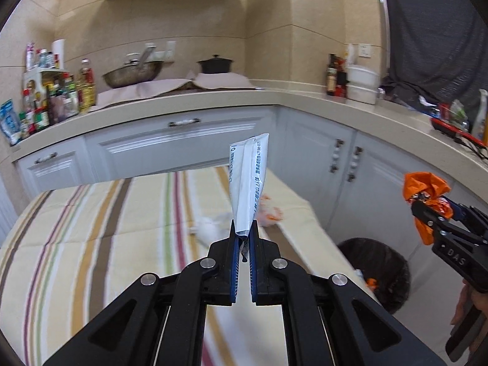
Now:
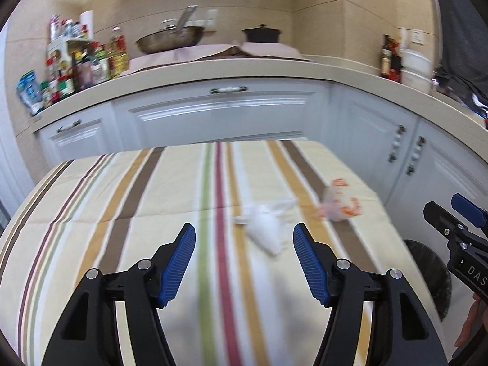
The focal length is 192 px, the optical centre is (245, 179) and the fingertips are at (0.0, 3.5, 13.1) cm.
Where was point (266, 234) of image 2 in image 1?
[210, 238]
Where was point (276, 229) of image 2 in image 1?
[216, 234]
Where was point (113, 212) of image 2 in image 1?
[97, 233]
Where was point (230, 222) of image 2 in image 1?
[186, 233]
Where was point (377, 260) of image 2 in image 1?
[308, 259]
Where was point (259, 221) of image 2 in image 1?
[204, 229]
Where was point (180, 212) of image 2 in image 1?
[149, 228]
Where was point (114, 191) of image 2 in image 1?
[96, 216]
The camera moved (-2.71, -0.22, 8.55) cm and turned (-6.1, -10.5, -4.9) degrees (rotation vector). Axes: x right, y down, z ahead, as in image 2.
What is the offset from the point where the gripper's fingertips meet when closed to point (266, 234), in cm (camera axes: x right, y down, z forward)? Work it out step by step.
In image 1: (210, 238)
Lens distortion: too large to triangulate
Depth: about 18.2 cm
Right of the camera: about 2.1 cm
Down from the camera: about 5.4 cm
From the fingertips = (right, down, depth) - fingertips = (2.1, 5.4, 18.2) - (0.0, 3.5, 13.1) = (2.1, 1.9, 5.1) cm
Between the fingers? no
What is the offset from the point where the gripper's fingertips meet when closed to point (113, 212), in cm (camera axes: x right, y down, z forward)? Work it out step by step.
In image 1: (97, 233)
Lens distortion: too large to triangulate
Depth: about 23.2 cm
Right of the camera: about -19.6 cm
Down from the camera: about 5.0 cm
From the fingertips = (right, down, depth) - fingertips = (-19.6, 5.0, 23.2) - (0.0, 3.5, 13.1) = (-19.6, 1.5, 10.1) cm
Between the fingers? no
